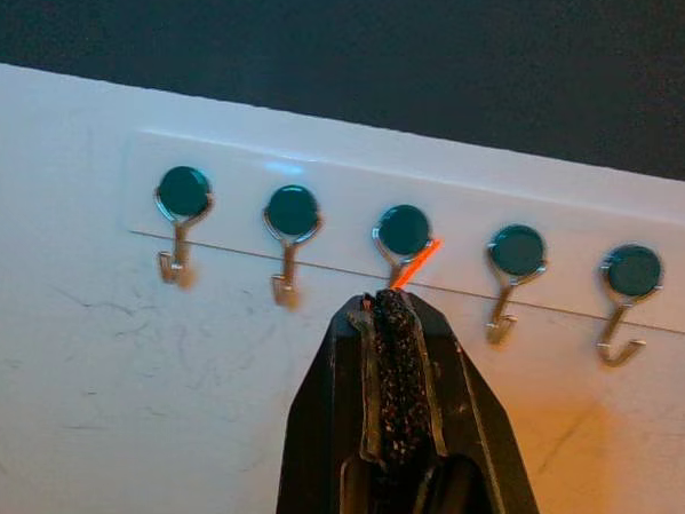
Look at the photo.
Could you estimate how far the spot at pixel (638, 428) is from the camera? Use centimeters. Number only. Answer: 17.0
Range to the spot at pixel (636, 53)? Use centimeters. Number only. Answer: 16.3
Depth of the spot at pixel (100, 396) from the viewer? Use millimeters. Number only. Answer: 173
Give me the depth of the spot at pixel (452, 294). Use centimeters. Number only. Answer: 16.8
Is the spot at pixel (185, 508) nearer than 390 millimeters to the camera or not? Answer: yes
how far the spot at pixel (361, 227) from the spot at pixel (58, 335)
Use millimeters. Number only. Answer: 122
